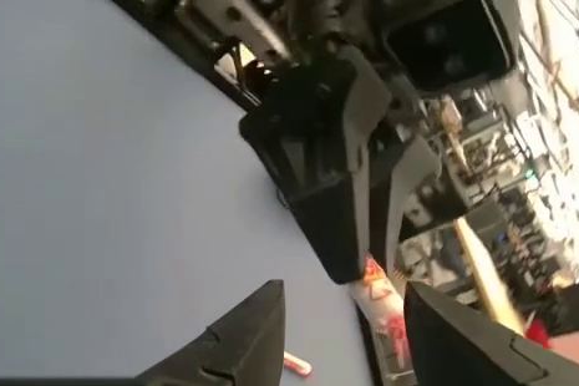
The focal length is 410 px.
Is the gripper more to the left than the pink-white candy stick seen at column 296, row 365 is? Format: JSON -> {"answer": false}
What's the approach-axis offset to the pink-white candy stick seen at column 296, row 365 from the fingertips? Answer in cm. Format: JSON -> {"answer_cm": 26.9}
